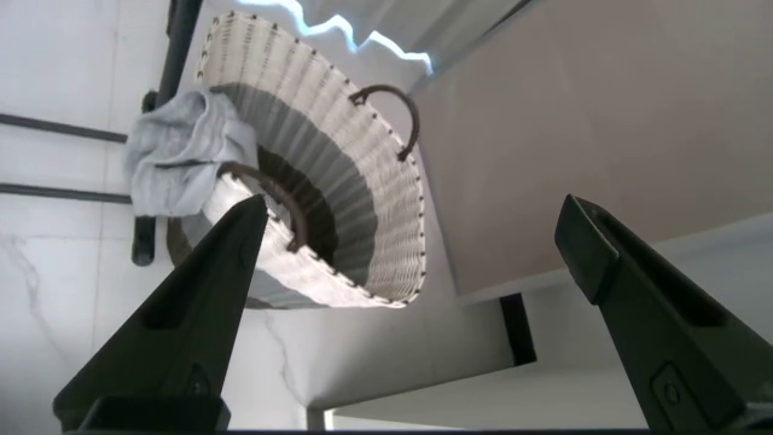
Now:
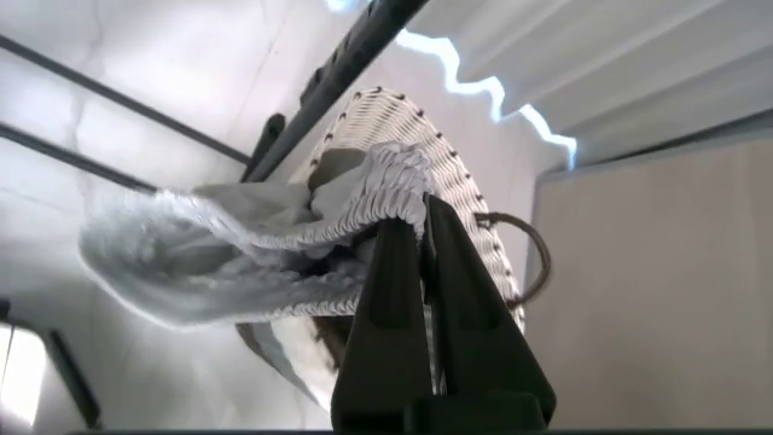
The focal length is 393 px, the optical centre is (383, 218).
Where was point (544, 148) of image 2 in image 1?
[404, 65]
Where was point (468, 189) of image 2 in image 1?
[335, 77]
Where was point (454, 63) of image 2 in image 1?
[298, 8]
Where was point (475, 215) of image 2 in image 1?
[350, 97]
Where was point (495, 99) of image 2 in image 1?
[346, 33]
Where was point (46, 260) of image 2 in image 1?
out of view
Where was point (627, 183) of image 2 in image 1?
[474, 66]
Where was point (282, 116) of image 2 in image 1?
[155, 93]
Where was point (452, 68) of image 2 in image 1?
[298, 13]
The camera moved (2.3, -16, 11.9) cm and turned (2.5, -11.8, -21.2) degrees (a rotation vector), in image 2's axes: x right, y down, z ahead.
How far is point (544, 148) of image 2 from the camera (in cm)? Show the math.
Same point in image 1: (404, 65)
Lens distortion: small
Corrected for the turn = (404, 65) rotated by (-2.5, 11.8, 21.2) degrees = (538, 111)
Disparity in y = 111 - 148 = -37 px
Pixels from centre = 111 - 218 = -107 px
Depth = (focal length × move down - pixels from centre × move ahead) / disparity = (393 × (-16) - (-107) × 11.9) / (-37) = (-6288 - (-1273.3)) / (-37) = -5014.7 / (-37) = 135.5 cm
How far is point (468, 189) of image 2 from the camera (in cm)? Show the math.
Same point in image 1: (335, 77)
Lens distortion: small
Corrected for the turn = (335, 77) rotated by (-2.5, 11.8, 21.2) degrees = (465, 102)
Disparity in y = 102 - 189 = -87 px
Pixels from centre = 102 - 218 = -116 px
Depth = (focal length × move down - pixels from centre × move ahead) / disparity = (393 × (-16) - (-116) × 11.9) / (-87) = (-6288 - (-1380.4)) / (-87) = -4907.6 / (-87) = 56.4 cm
